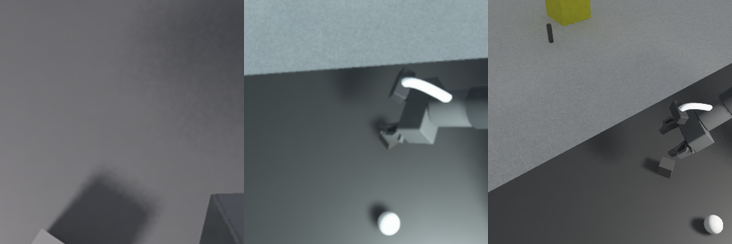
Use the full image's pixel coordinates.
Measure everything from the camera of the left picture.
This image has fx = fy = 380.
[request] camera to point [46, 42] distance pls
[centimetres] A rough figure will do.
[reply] The camera is 25 centimetres from point [46, 42].
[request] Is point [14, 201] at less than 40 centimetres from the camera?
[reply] yes
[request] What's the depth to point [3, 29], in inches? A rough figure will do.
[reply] Around 10 inches.
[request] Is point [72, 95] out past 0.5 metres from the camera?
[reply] no
